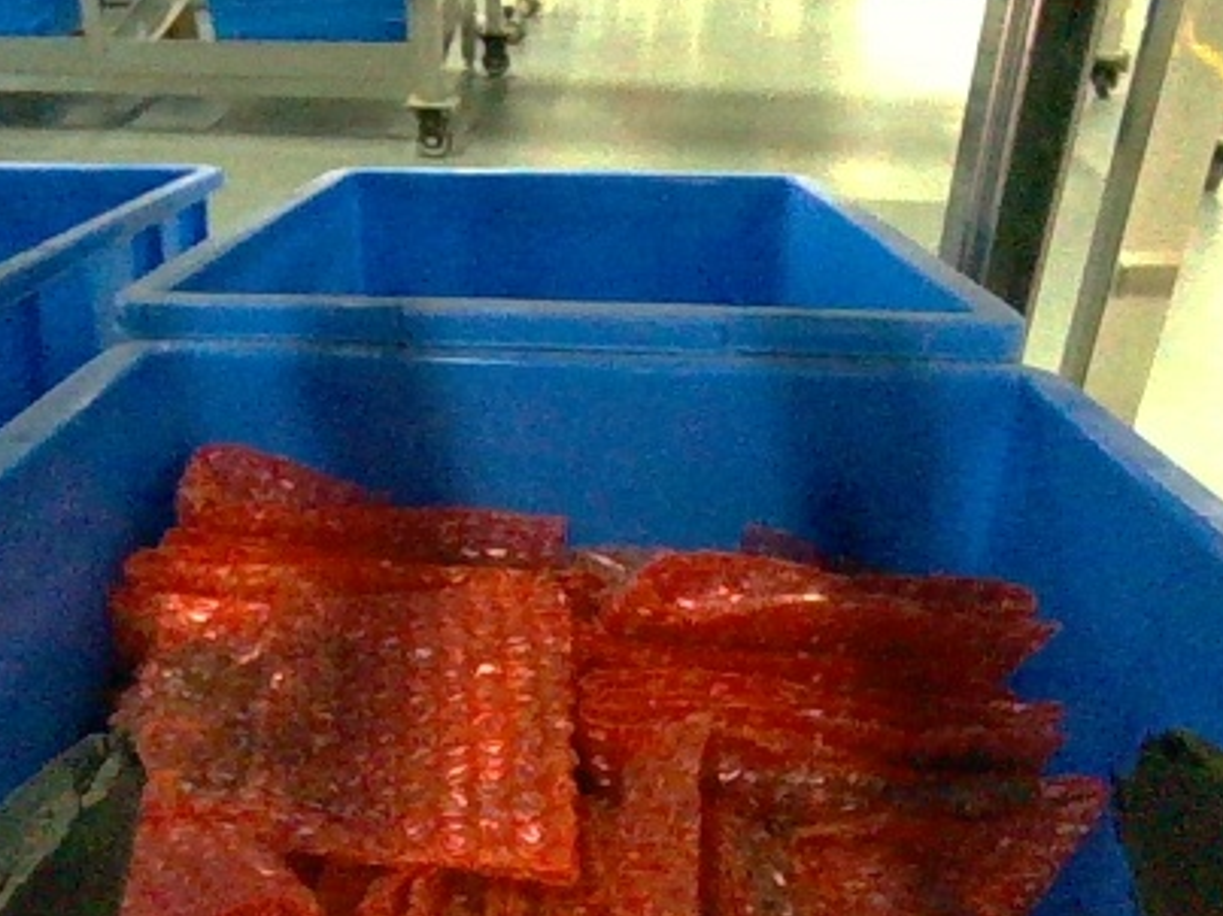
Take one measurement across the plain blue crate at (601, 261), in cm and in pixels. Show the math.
Actual size ≈ 36.0 cm
Edges: (190, 253), (949, 269)
Size in pixels = √((949 − 190)² + (269 − 253)²) = 759 px
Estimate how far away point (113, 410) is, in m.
0.419
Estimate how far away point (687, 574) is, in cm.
39.1
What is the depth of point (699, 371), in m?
0.466
